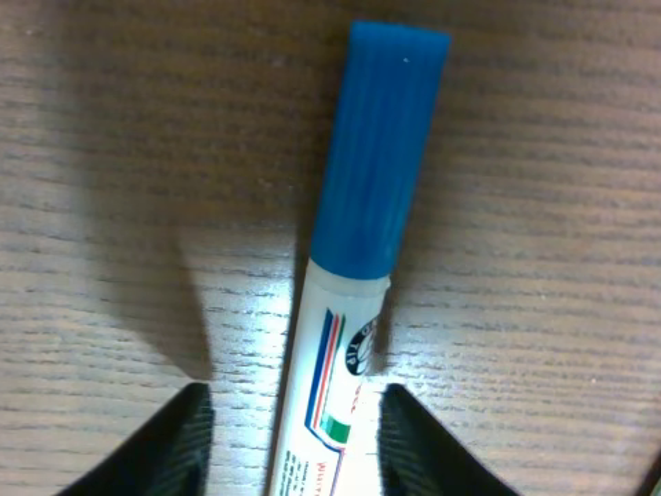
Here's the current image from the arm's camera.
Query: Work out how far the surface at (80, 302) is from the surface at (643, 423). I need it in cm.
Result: 13.8 cm.
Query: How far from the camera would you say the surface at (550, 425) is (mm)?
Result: 116 mm.
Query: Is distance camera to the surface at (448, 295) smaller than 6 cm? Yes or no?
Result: No.
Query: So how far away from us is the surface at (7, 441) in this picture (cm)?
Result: 10.4 cm.
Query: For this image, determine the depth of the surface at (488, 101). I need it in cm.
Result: 8.0 cm.
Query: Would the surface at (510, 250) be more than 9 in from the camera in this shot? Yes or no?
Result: No.
